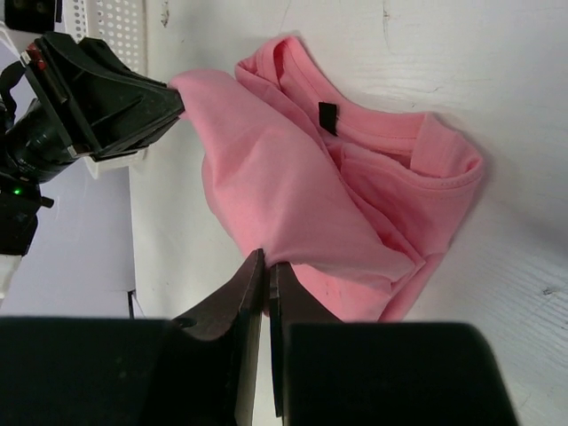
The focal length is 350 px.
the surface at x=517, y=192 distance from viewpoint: 156mm
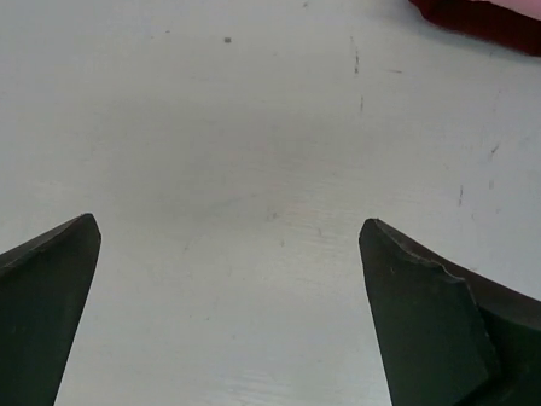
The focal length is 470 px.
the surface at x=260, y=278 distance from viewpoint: 373mm
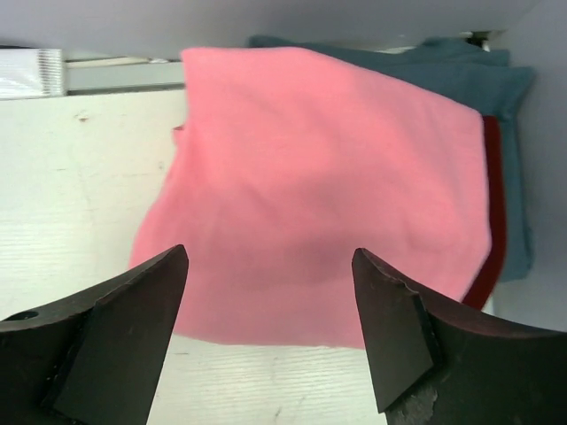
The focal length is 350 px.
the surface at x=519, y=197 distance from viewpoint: 288mm
